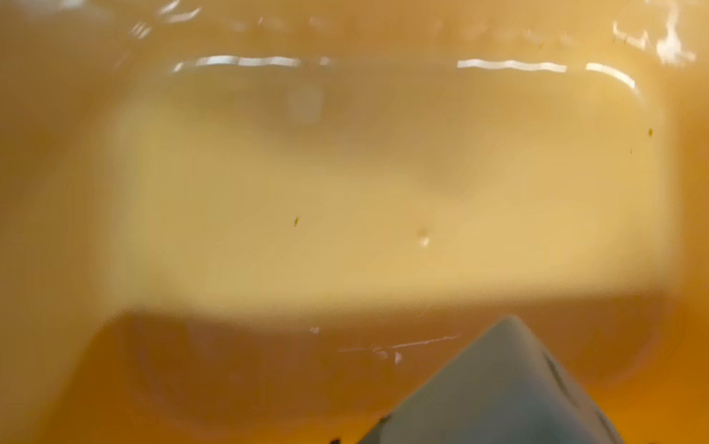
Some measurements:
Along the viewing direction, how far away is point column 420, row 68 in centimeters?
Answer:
19.0 cm
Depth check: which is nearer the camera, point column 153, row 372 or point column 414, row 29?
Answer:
Point column 414, row 29
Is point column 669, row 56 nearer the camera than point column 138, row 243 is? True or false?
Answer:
True
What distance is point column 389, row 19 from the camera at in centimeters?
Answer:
16.5 cm
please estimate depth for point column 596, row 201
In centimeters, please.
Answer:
18.9 cm
